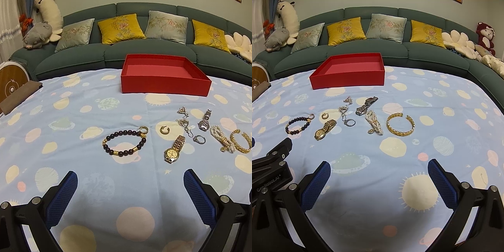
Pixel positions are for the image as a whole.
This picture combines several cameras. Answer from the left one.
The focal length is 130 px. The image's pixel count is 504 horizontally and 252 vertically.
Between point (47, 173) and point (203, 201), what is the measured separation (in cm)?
22.0

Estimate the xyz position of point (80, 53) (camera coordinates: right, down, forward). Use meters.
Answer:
(-0.376, -0.605, 0.931)

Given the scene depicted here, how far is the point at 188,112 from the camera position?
270 millimetres

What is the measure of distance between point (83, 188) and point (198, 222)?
163mm

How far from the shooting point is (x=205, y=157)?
186 mm

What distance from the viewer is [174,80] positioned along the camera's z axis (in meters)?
0.30

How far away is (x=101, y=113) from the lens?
0.945 feet

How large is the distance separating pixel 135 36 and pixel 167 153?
1255mm

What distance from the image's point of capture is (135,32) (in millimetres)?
1056

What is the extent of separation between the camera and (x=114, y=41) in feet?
3.51

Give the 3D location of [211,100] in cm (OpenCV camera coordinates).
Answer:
(23.3, -7.5, 30.4)

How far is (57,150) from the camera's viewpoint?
21.9cm

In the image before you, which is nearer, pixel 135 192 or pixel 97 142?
pixel 135 192

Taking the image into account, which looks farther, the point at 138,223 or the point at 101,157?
the point at 101,157

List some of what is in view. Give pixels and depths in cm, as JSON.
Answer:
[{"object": "red box", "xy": [165, 85], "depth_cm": 31.3}]

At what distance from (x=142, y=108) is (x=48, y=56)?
4.561ft

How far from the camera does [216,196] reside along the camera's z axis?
0.06 metres

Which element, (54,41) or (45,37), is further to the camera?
(54,41)
